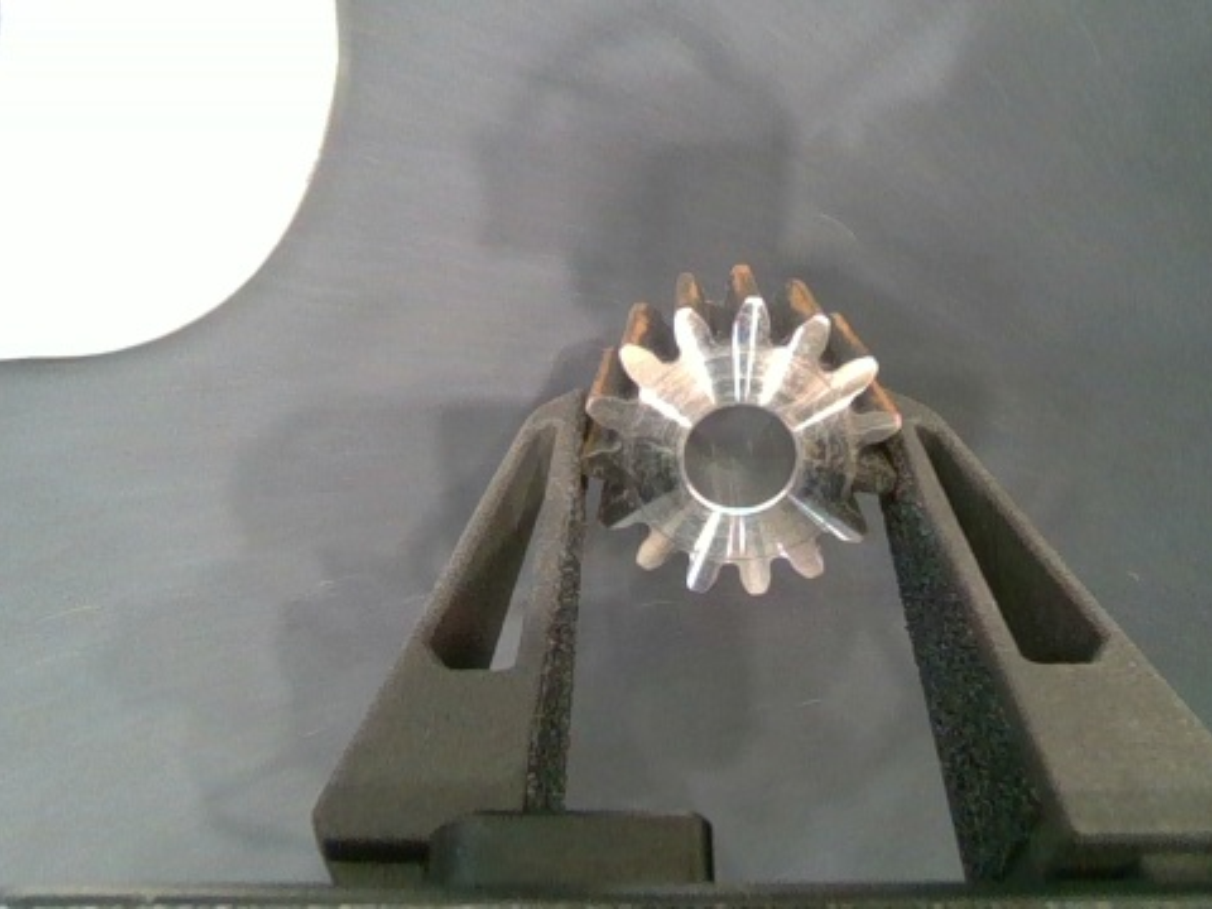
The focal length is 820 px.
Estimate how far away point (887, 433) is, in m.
0.107
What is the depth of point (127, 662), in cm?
20.6
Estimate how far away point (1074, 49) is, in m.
0.156
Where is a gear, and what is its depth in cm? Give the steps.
Position in the image: (728, 503)
Edges: (597, 386), (854, 471)
Apparent span = sqrt((854 - 597)^2 + (471 - 386)^2) = 271 px
Physical span ≈ 3.6 cm
Depth = focal length * physical span / apparent span = 820 * 3.6 / 271 = 10.9 cm
